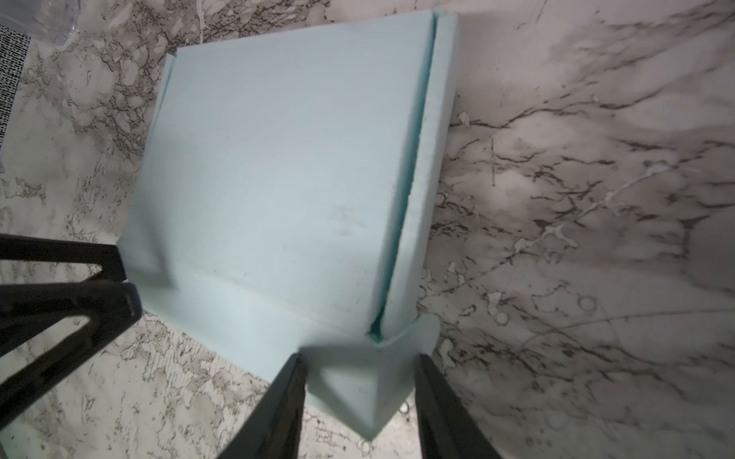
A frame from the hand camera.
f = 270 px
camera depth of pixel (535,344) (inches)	4.2
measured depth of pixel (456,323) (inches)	4.6
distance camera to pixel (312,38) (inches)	4.1
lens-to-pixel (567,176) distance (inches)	4.1
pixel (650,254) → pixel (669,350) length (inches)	1.1
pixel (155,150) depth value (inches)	5.4
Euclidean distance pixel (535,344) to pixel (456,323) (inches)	1.1
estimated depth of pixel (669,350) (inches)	3.6
